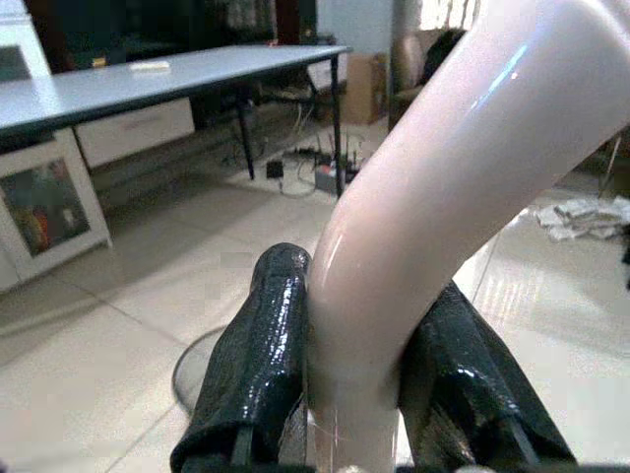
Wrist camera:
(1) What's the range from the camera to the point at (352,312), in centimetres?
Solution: It's 6.5 cm away.
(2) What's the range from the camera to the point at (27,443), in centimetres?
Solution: It's 84.4 cm away.
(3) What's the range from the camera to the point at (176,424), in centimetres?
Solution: It's 85.9 cm away.
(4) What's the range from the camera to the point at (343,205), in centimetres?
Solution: It's 6.6 cm away.
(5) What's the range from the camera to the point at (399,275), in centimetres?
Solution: It's 6.1 cm away.
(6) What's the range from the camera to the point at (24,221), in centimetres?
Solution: It's 122.8 cm away.
